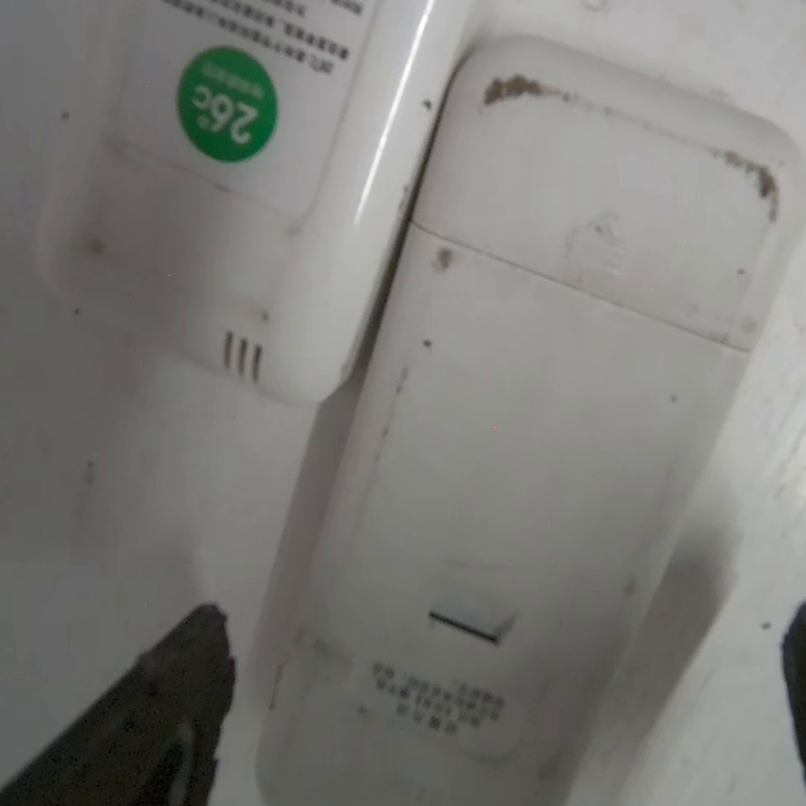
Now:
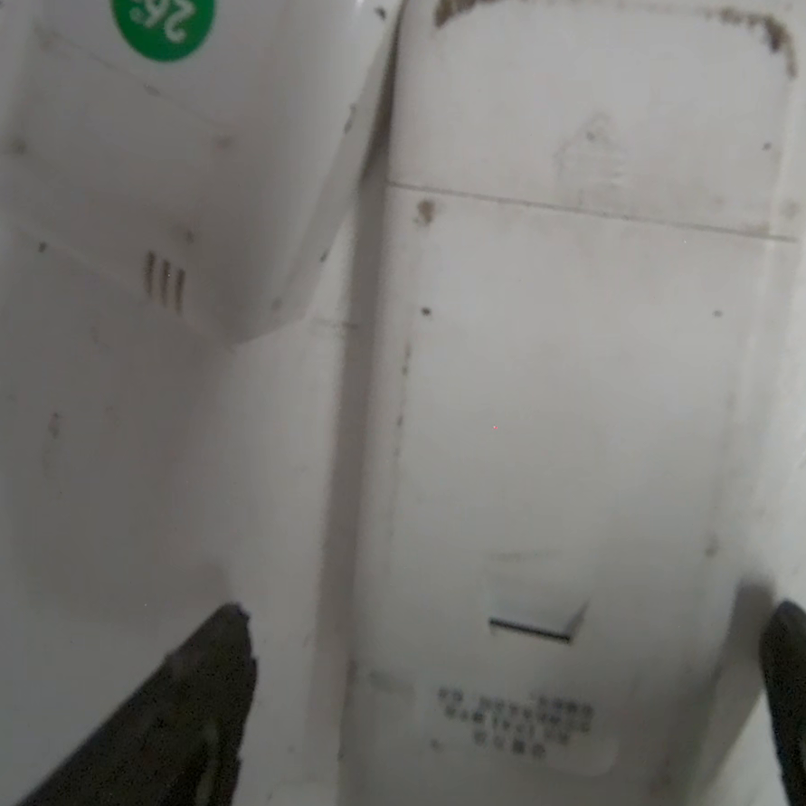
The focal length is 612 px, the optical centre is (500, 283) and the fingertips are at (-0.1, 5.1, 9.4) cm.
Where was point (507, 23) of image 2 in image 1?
[546, 117]
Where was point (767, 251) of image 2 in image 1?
[724, 355]
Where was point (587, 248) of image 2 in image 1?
[577, 320]
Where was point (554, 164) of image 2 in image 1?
[563, 244]
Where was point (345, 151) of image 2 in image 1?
[394, 226]
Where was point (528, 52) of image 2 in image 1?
[560, 145]
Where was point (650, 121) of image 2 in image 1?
[650, 229]
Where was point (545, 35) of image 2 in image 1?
[577, 135]
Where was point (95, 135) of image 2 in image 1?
[167, 226]
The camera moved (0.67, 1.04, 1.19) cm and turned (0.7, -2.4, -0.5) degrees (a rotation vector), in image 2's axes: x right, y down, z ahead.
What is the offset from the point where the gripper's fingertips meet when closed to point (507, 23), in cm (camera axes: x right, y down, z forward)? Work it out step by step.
In image 1: (546, 117)
Lens distortion: small
With the camera's turn undone = (546, 117) rotated by (-0.7, 2.4, 0.5) degrees = (573, 125)
Shift in y = 125 - 23 = 102 px
Pixels from centre = 125 - 283 = -158 px
Depth = (focal length × move down - pixels from centre × move ahead) / shift = (612 × 1.04 - (-158) × 1.19) / 102 = (636.48 - (-188.02)) / 102 = 824.5 / 102 = 8.1 cm
Right of the camera ≈ 0.1 cm
Down from the camera ≈ -3.2 cm
From the fingertips = (right, down, depth) - fingertips = (0.1, -3.2, 8.1) - (-0.1, 5.1, 9.4) = (0.2, -8.3, -1.3) cm
Is that point where the fingertips would close? no
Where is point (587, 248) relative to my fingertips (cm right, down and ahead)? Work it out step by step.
In image 1: (577, 320)
Lens distortion: small
With the camera's turn undone = (577, 320) rotated by (-0.7, 2.4, 0.5) degrees = (603, 329)
Shift in y = 329 - 248 = 81 px
Pixels from centre = 329 - 283 = 46 px
Depth = (focal length × move down - pixels from centre × move ahead) / shift = (612 × 1.04 - 46 × 1.19) / 81 = (636.48 - 54.74) / 81 = 581.74 / 81 = 7.2 cm
Right of the camera = (x - centre x) × depth / focal length = (587 - 500) × 7.2 / 612 = 1.0 cm
Down from the camera = (y - centre y) × depth / focal length = (248 - 283) × 7.2 / 612 = -0.4 cm
From the fingertips = (right, down, depth) - fingertips = (1.0, -0.4, 7.2) - (-0.1, 5.1, 9.4) = (1.1, -5.5, -2.2) cm
Is that point where the fingertips would close? no
